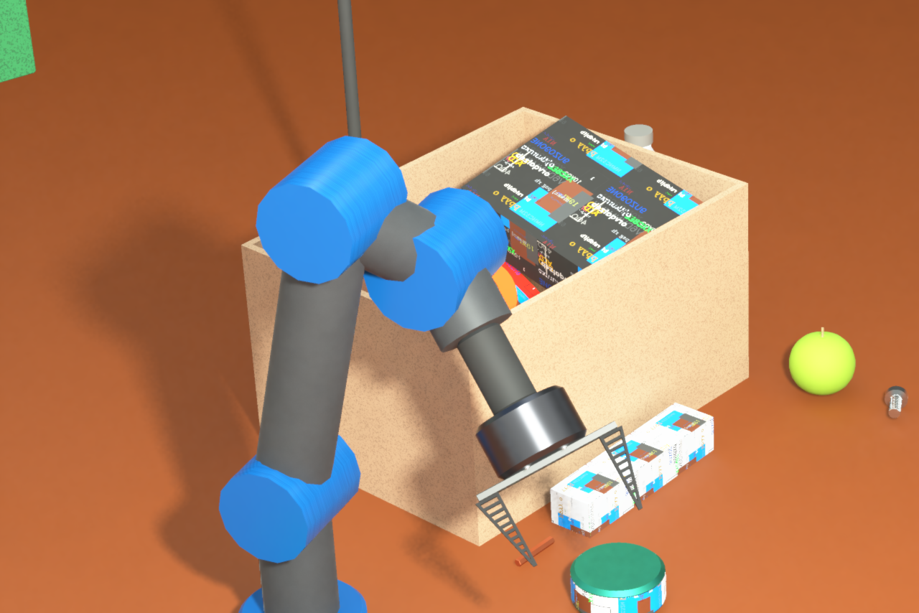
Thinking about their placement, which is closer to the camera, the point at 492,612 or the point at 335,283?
the point at 335,283

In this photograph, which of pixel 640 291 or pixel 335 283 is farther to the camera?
pixel 640 291

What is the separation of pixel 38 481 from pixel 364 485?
326 millimetres

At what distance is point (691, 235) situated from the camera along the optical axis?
2624 mm

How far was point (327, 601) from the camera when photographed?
7.743 feet

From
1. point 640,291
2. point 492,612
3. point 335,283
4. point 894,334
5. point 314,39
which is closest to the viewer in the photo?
point 335,283

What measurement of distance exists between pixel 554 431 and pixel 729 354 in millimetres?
590

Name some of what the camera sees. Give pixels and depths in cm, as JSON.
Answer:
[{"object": "box", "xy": [652, 464], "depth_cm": 257.3}]

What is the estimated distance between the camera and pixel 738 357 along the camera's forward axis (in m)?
2.75

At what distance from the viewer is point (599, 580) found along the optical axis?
2404 millimetres

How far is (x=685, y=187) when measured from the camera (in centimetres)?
272.0

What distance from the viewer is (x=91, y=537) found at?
2575 millimetres

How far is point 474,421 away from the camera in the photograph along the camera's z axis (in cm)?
246.4

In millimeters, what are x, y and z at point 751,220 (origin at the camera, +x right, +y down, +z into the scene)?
(331, -97, 3081)

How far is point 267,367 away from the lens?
265.6 centimetres

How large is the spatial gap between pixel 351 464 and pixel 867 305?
77.7 centimetres

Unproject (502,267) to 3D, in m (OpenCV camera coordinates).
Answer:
(0.042, -0.037, 2.599)

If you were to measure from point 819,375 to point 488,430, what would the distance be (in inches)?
23.92
